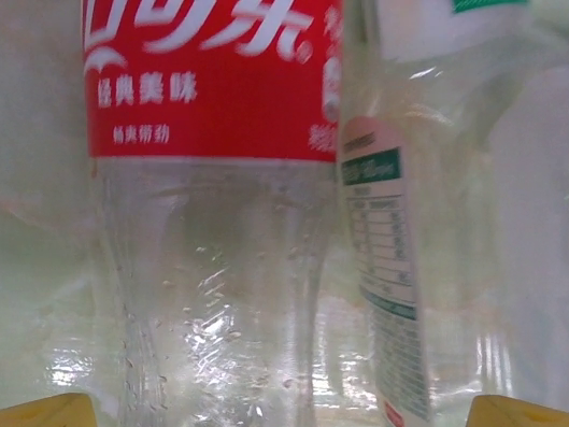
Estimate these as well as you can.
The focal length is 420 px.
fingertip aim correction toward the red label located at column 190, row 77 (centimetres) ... 2.0 left, then 6.2 up
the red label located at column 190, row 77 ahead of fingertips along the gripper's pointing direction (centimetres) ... 3.0
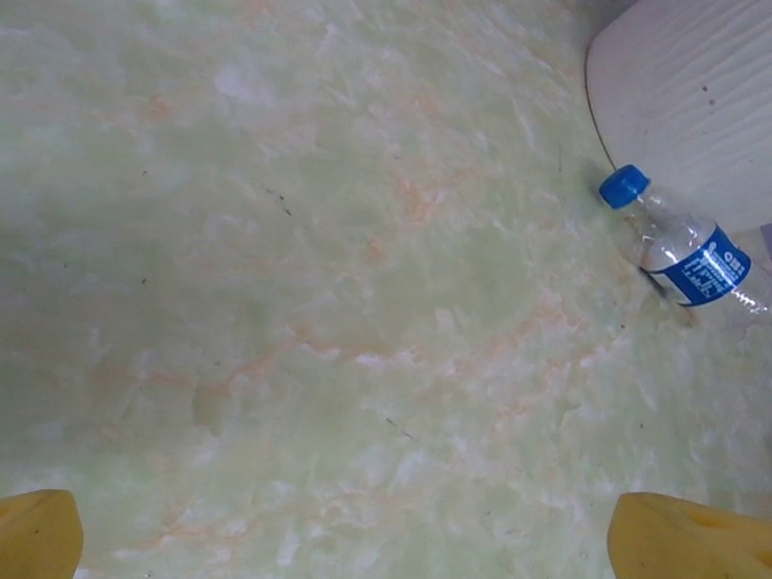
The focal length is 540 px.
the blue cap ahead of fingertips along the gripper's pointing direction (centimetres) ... 32.2
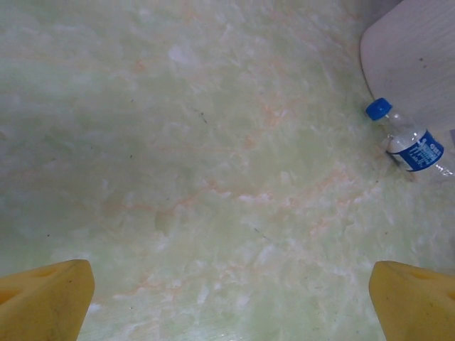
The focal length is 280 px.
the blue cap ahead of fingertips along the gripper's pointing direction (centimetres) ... 32.1
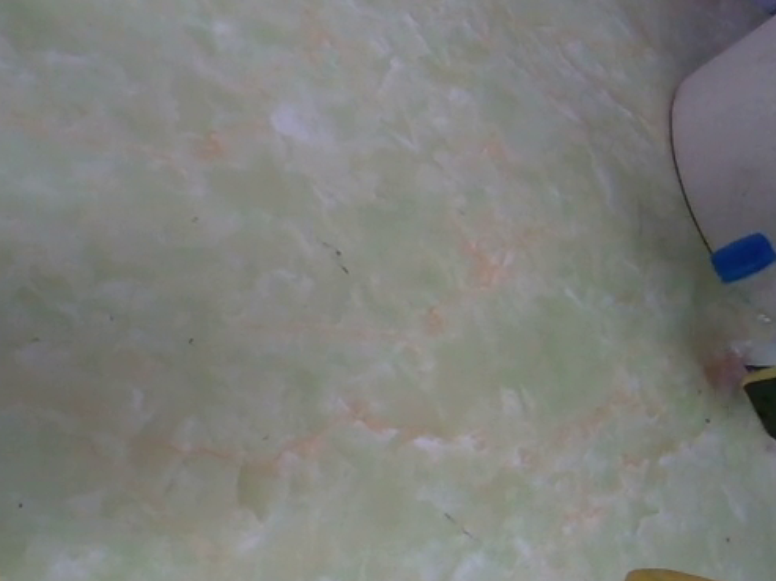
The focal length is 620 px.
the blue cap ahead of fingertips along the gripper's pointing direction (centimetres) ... 29.6
